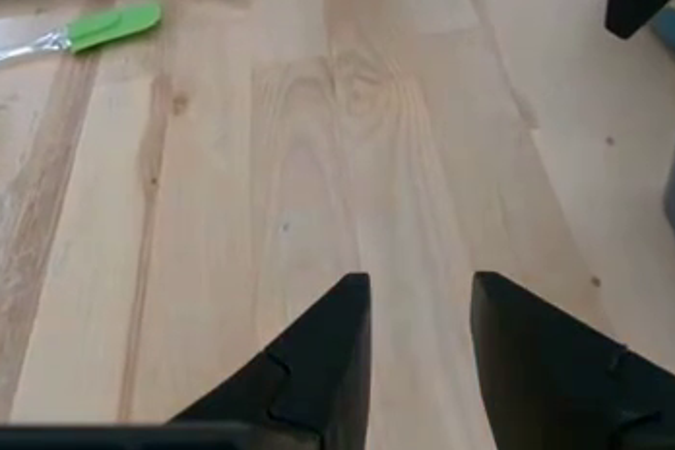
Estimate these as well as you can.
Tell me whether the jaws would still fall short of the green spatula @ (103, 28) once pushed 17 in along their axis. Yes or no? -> no
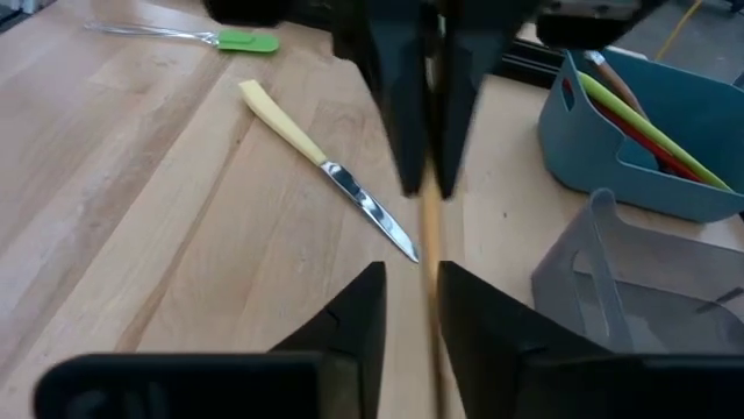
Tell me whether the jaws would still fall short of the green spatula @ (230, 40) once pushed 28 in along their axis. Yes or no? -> no
